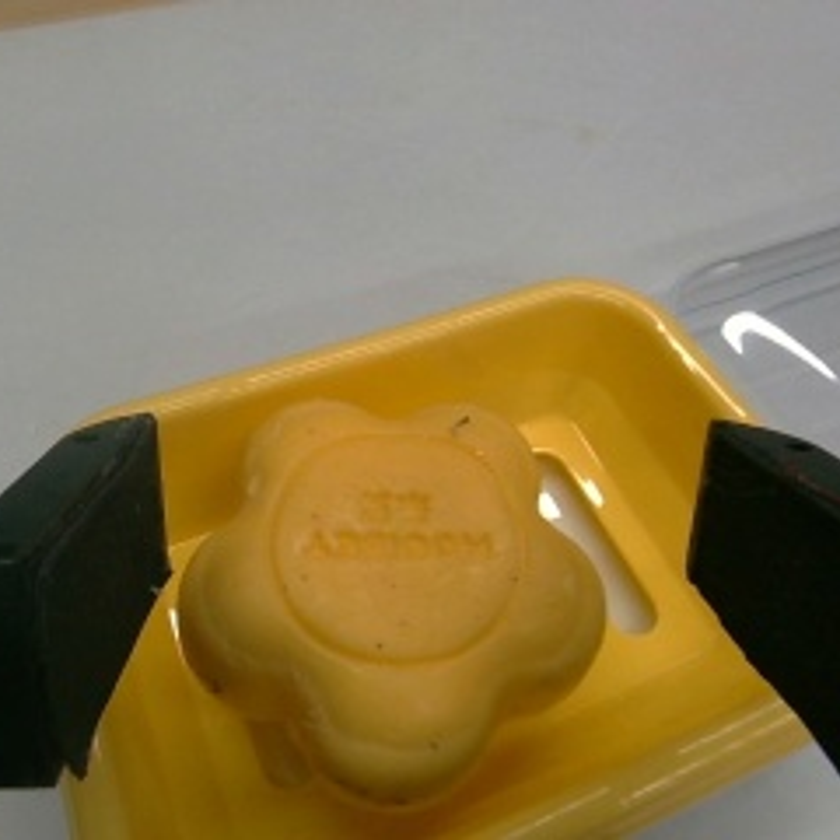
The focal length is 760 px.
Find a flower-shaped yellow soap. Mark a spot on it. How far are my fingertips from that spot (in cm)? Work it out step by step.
Where the fingertips would meet: at (418, 471), depth ≈ 11.4 cm
Flower-shaped yellow soap: at (393, 603), depth ≈ 10.7 cm
Ahead = object depth − fingertip depth = 10.7 − 11.4 = -0.7 cm
Right of the fingertips ≈ -0.4 cm
Down from the fingertips ≈ 1.8 cm
Distance = √(ahead² + right² + down²) = √((-0.7)² + (-0.4)² + 1.8²) = 2.0 cm
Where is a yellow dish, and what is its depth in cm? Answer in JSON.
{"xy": [561, 355], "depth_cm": 16.4}
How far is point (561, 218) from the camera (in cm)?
22.3
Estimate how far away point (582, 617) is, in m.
0.11
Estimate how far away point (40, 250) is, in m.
0.21
